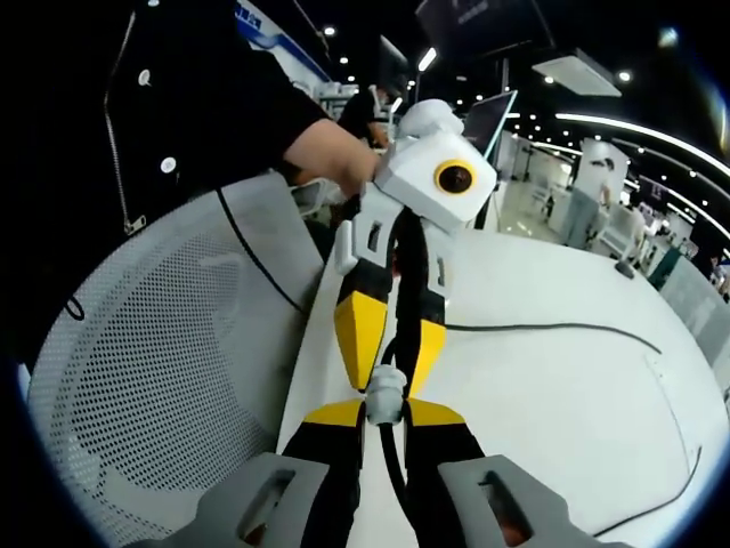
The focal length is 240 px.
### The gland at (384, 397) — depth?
I'd estimate 10.7 cm.

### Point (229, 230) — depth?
I'd estimate 20.4 cm.

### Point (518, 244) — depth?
I'd estimate 53.6 cm.

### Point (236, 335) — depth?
I'd estimate 18.7 cm.

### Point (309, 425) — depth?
I'd estimate 7.7 cm.

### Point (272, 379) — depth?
I'd estimate 21.0 cm.

